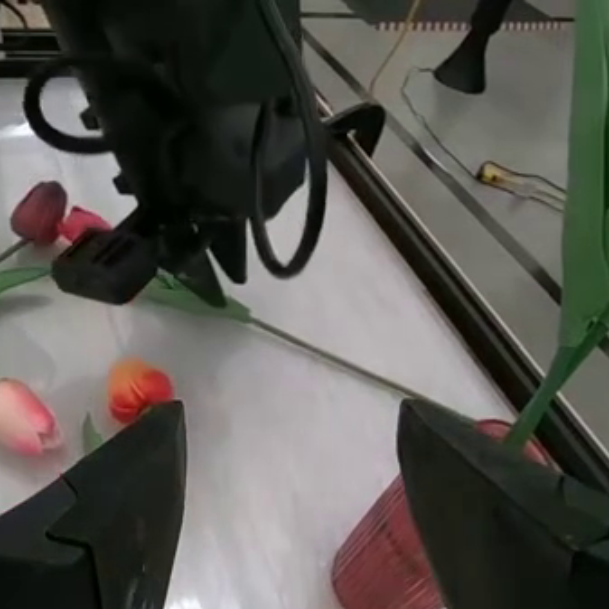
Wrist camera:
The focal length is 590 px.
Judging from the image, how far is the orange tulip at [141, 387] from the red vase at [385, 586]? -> They're about 16cm apart.
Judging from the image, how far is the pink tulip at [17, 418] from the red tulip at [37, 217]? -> They're about 16cm apart.
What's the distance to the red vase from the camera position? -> Approximately 25cm.
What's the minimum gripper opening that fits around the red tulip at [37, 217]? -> Approximately 3cm.
